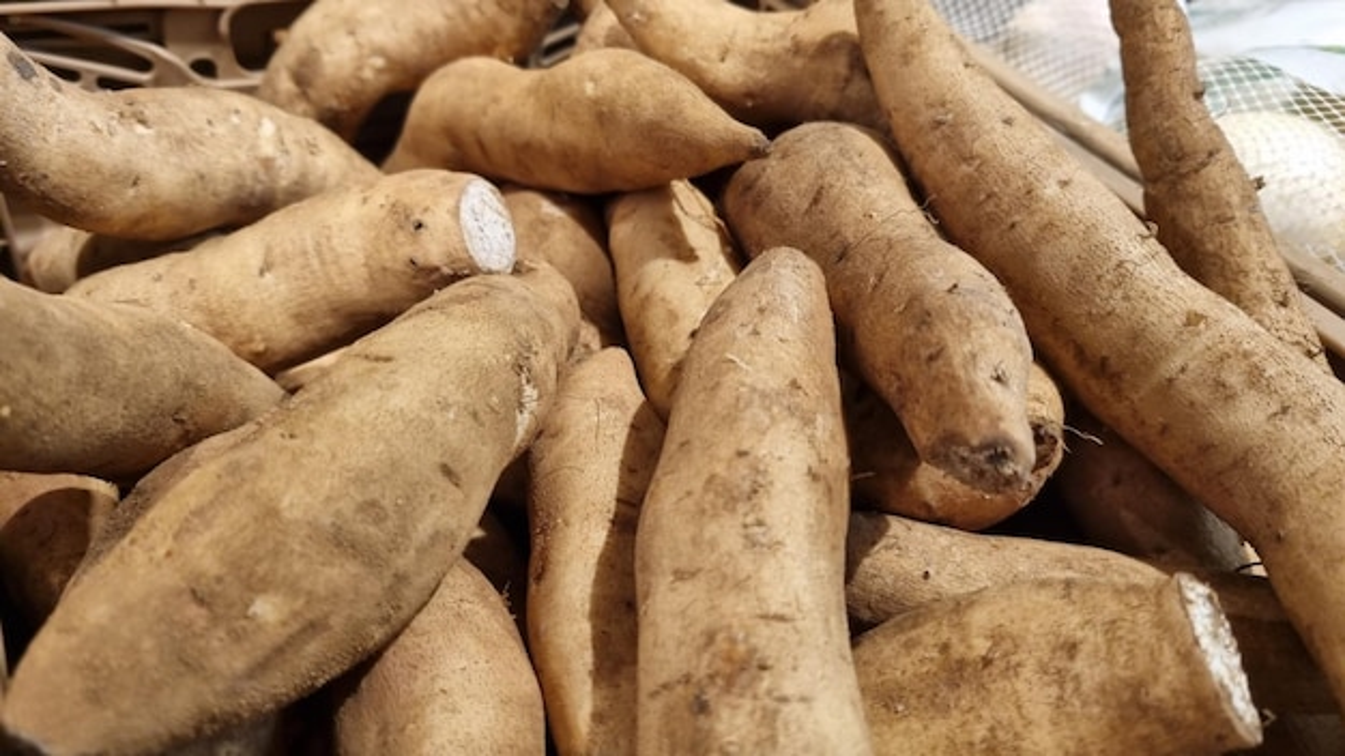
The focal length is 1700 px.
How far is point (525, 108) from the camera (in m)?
0.677
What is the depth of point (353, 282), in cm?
60.9
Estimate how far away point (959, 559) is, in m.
0.550
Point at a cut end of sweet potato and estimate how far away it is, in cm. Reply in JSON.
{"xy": [1221, 656], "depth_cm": 46.4}
